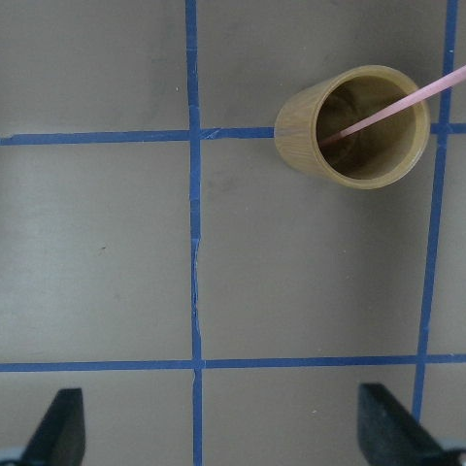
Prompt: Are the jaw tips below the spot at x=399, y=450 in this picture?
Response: no

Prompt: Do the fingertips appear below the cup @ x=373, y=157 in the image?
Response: yes

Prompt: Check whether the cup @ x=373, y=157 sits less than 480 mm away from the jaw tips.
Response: yes

